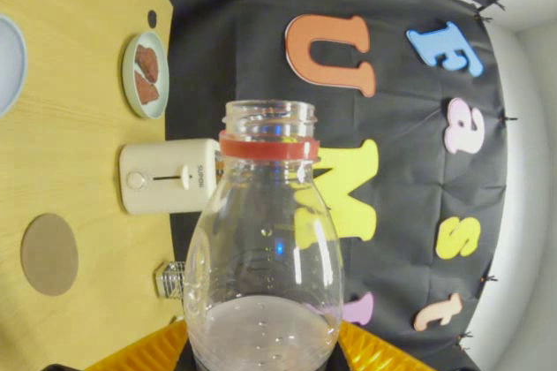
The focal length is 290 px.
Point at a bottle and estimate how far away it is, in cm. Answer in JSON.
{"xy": [264, 273], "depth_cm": 8.8}
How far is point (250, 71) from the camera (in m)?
0.737
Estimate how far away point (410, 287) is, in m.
1.024
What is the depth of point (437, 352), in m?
1.086
